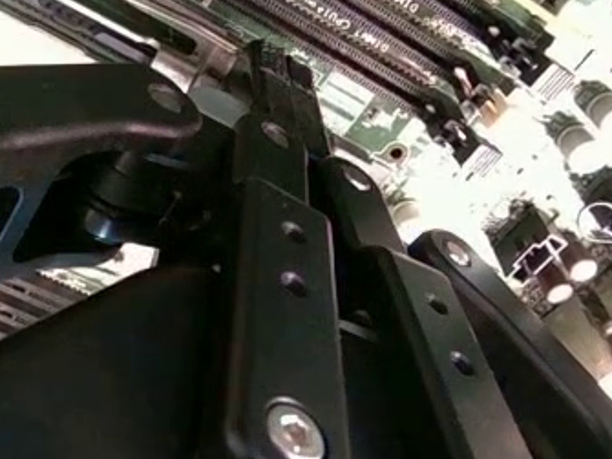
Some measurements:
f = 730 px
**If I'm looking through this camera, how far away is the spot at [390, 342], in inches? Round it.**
4 in

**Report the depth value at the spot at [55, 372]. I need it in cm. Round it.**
7 cm

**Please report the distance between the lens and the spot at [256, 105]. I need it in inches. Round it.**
5 in

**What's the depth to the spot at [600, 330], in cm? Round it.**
19 cm

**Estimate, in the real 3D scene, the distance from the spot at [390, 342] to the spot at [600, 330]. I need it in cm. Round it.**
11 cm

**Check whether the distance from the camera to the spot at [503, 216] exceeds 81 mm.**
Yes

